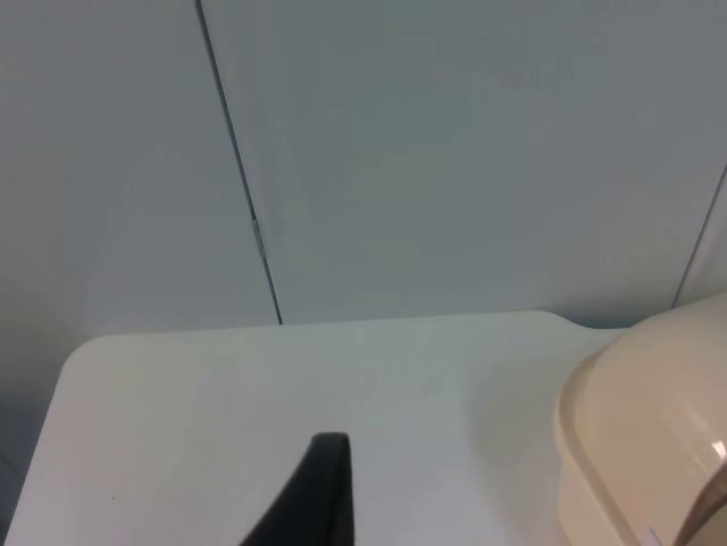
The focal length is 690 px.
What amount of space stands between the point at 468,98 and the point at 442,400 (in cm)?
27.2

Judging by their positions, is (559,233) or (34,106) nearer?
(34,106)

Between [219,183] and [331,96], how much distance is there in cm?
12.4

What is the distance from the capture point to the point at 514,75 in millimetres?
511

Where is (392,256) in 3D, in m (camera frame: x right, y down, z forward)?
(0.023, -0.027, 0.645)

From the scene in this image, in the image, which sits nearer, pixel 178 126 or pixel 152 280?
pixel 178 126

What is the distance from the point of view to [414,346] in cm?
68.5

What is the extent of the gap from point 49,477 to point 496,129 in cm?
47.9

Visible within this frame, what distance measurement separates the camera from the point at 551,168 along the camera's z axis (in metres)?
0.57

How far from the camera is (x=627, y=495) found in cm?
41.3

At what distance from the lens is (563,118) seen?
54.0 cm

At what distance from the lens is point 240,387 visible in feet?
2.18

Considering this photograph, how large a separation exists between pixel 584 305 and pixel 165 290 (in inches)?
16.32

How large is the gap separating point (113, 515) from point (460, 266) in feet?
1.22

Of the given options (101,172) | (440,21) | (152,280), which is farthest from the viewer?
(152,280)

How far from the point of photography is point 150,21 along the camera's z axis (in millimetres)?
471

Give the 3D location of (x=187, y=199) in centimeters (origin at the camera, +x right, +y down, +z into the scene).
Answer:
(-15.1, -7.2, 58.7)

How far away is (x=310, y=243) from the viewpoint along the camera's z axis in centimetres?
62.9

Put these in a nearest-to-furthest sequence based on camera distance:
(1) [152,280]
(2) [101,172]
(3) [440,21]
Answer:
(3) [440,21]
(2) [101,172]
(1) [152,280]

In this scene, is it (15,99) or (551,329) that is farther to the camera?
(551,329)

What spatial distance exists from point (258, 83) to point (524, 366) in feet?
1.16

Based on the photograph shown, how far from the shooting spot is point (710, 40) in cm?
49.5

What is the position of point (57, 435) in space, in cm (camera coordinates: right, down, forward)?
(-28.3, 13.6, 64.1)
